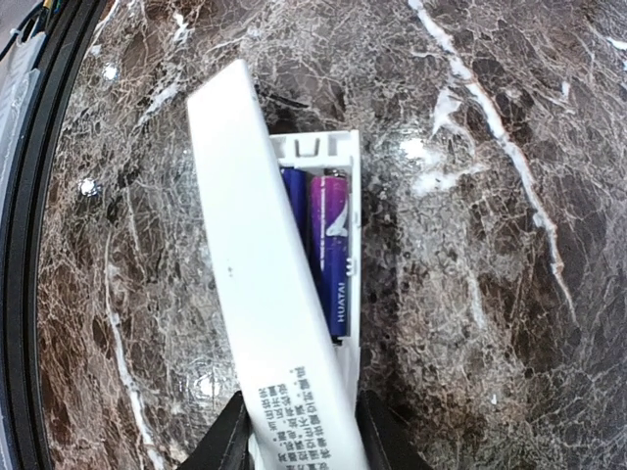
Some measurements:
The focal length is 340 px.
Of pixel 438,148 and pixel 51,217, the one with the larger depth is pixel 51,217.
In this image, the depth of pixel 105,224 is roughly 13.5 centimeters.
Between pixel 102,392 and pixel 240,275, the greater distance from the camera belongs to pixel 102,392.
From the lens, pixel 36,343 is about 13.6 centimeters away.
The camera's distance to pixel 256,58 comes out to 13.1 centimeters.
